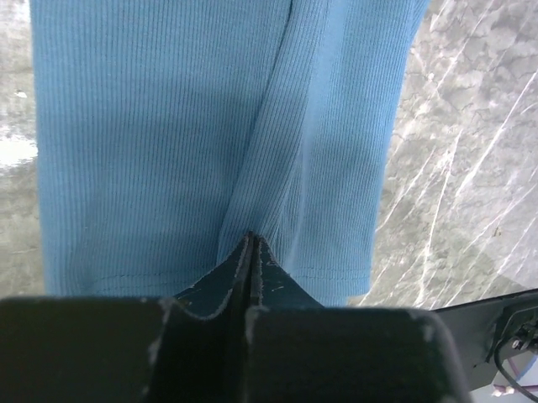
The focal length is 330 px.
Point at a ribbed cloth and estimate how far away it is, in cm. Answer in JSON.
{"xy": [200, 122], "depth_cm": 13.4}
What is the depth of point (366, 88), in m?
0.156
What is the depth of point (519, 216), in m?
0.291
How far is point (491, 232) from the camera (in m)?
0.279
